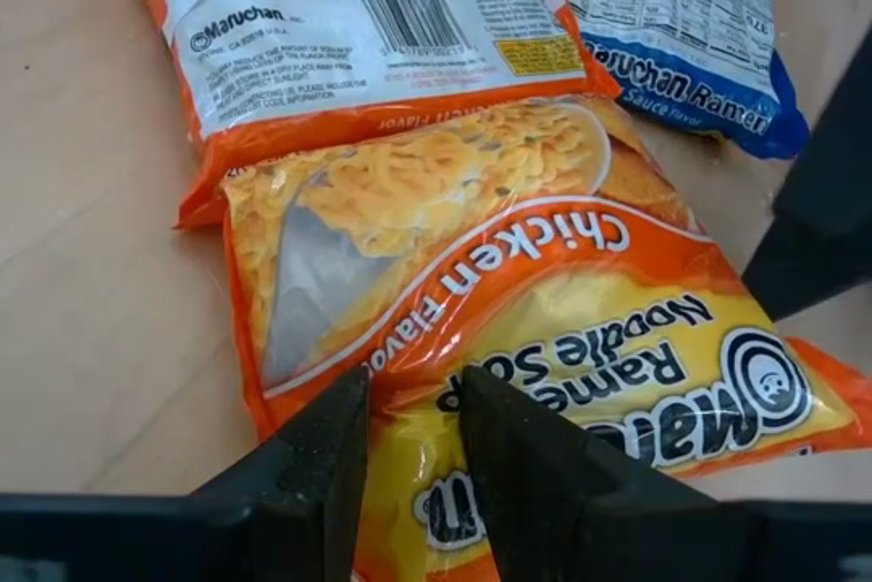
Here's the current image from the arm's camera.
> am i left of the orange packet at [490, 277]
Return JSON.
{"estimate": true}
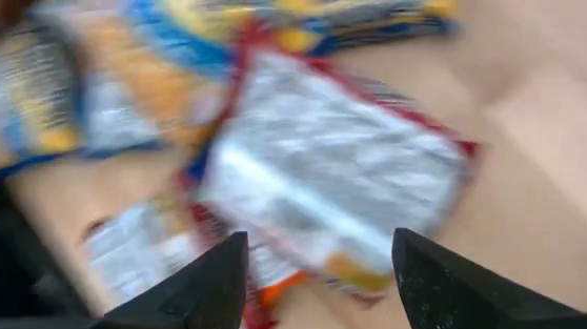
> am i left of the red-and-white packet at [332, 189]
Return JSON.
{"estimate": true}
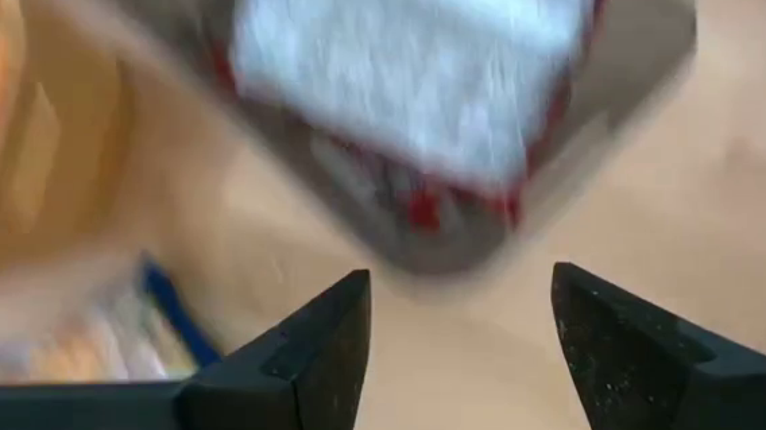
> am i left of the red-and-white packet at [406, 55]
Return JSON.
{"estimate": false}
